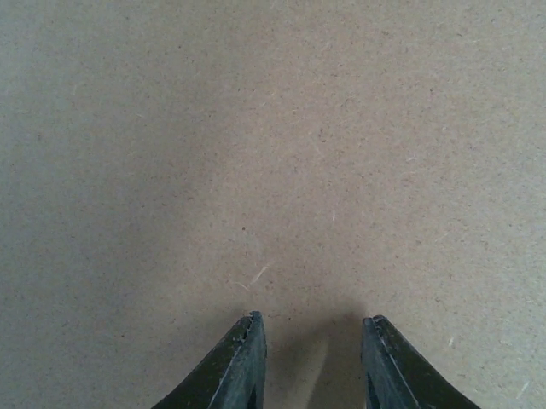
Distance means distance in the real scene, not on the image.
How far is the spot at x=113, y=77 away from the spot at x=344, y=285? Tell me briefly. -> Around 0.095 m, point to point.
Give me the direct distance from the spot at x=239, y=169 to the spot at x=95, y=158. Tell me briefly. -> 0.045 m or so.
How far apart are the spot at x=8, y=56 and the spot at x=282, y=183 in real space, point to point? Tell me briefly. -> I'd say 0.100 m.
